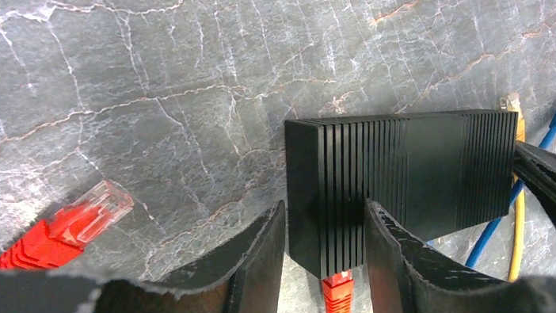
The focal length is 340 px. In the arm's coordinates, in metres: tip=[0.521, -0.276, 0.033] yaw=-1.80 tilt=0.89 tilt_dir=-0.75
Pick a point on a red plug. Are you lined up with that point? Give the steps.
Red plug: at (54, 242)
Going straight down, the gripper lands at: (324, 208)
Gap right in the image ≈ -0.093 m
Gap up in the image ≈ 0.003 m
Image right, in the arm's axes = (cos(yaw), sin(yaw)) = (cos(-1.80), sin(-1.80)) = (-0.227, -0.974)
Image up, in the arm's axes = (-sin(yaw), cos(yaw)) = (0.974, -0.227)
Move = gap right × image right + gap up × image up = -0.093 × (-0.227, -0.974) + 0.003 × (0.974, -0.227) = (0.024, 0.090) m
Target = tip + move = (0.521, -0.276) + (0.024, 0.090) = (0.545, -0.186) m
Length of the move = √(0.024² + 0.090²) = 0.093 m
Lined up (within 0.02 m)? 0.093 ≥ 0.02, so no
